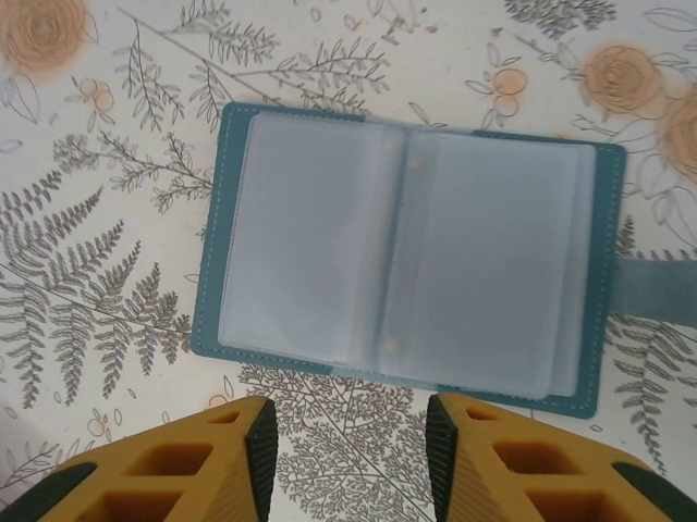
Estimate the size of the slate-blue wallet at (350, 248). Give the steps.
Real span ≈ 15.9 cm
Edges: (207, 229), (611, 283)
Span in the image = sqrt((611 - 207)^2 + (283 - 229)^2) = 408 px
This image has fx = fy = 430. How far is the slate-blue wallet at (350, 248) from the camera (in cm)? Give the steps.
Depth = focal length * real span / span in the image = 430 * 15.9 / 408 = 16.8 cm
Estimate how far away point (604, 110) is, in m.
0.169
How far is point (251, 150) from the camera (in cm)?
17.2
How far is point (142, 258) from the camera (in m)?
0.186
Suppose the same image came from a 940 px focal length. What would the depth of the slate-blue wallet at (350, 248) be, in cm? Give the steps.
Depth = focal length * real span / span in the image = 940 * 15.9 / 408 = 36.6 cm
